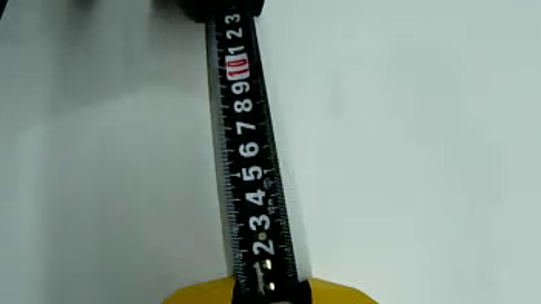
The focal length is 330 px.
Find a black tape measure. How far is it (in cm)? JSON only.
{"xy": [253, 198], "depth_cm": 11.6}
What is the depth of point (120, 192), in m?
0.134
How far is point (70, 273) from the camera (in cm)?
12.0
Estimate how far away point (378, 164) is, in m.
0.137
